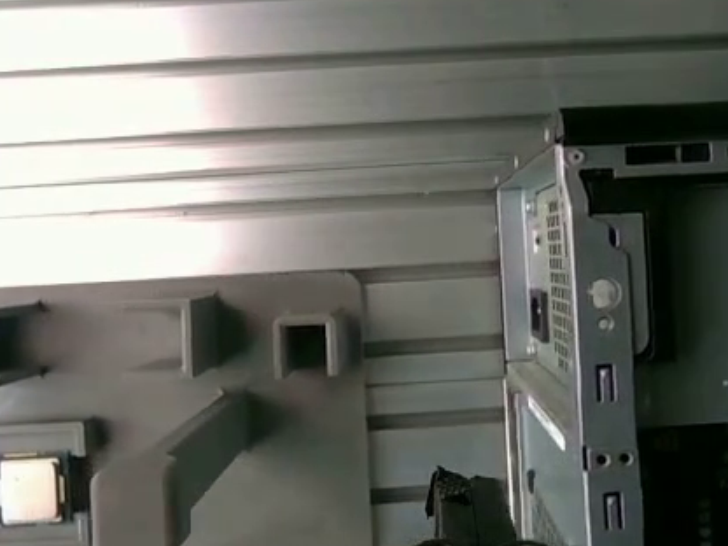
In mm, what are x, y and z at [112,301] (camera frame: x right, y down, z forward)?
(-134, 15, 385)

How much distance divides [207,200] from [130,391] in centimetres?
11.0

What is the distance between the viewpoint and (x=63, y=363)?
1.270 ft

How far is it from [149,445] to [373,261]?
0.506 ft

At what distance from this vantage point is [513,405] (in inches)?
13.87

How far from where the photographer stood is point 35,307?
385 mm

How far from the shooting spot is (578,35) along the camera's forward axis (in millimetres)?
369

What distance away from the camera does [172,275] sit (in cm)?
38.8

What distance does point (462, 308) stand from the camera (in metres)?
0.38

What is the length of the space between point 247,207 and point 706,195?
0.801 ft

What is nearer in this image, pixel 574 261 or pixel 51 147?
pixel 574 261

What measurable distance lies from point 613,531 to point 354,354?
0.19 meters

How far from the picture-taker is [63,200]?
392mm

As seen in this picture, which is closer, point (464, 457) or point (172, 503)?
point (172, 503)

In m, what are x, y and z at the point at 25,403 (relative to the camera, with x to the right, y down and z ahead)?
(-0.180, 0.069, 0.389)

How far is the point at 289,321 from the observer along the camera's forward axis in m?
0.34

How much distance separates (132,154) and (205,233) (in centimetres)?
5.9

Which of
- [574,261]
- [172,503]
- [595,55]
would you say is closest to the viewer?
[574,261]

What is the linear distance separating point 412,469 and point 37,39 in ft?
1.03

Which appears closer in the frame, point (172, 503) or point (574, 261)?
point (574, 261)

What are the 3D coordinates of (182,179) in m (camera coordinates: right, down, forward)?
(-0.099, -0.052, 0.387)

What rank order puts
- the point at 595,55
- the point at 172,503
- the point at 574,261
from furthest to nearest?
the point at 595,55 → the point at 172,503 → the point at 574,261

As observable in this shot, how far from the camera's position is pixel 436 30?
375 mm
